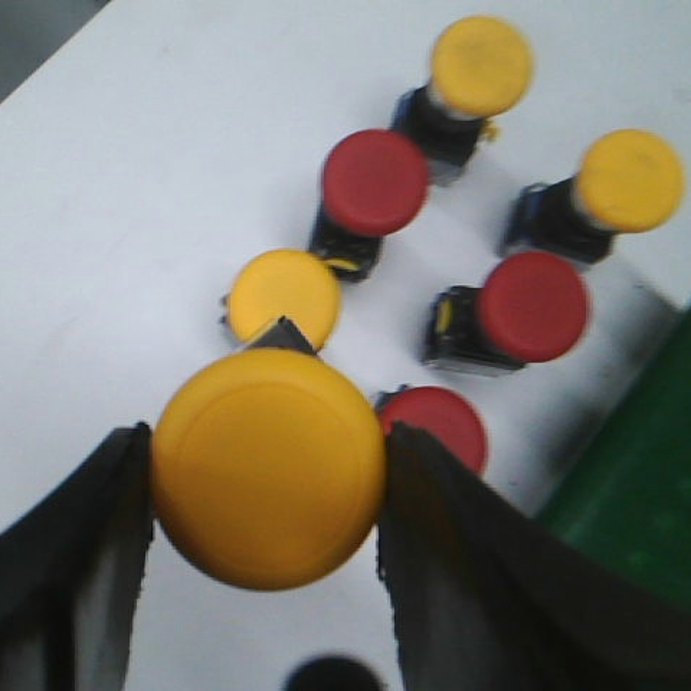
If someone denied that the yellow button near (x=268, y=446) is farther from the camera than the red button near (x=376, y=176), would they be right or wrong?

Right.

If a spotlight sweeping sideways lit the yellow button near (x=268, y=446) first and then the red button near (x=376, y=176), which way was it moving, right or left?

Right.

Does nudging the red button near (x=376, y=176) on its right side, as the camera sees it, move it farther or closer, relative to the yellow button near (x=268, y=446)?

Closer.

